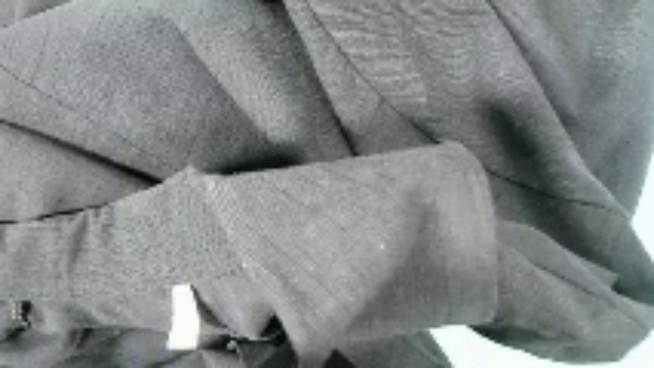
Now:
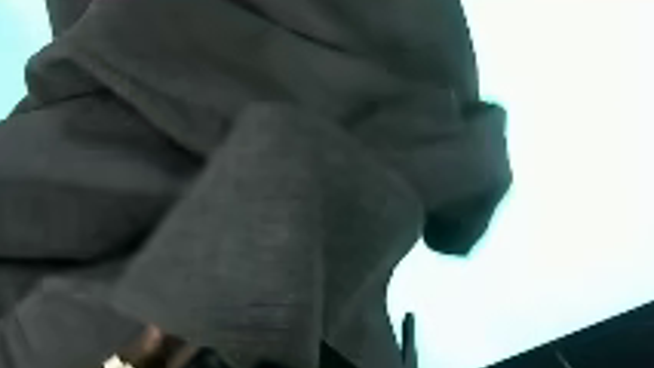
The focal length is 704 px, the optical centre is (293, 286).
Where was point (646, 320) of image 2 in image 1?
out of view
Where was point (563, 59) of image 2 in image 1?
out of view
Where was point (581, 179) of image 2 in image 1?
out of view
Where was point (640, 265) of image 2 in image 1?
out of view
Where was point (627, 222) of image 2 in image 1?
out of view
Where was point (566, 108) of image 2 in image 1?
out of view
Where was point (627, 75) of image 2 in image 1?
out of view
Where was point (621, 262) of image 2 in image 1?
out of view
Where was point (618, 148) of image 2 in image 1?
out of view
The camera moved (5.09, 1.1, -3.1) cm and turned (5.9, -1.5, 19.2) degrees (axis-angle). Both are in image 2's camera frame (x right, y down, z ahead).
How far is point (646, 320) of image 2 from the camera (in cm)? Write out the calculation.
In image 1: out of view, so can't triangulate
Estimated depth: about 35.4 cm
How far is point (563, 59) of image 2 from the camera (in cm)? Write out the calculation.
In image 1: out of view, so can't triangulate
Estimated depth: about 34.5 cm
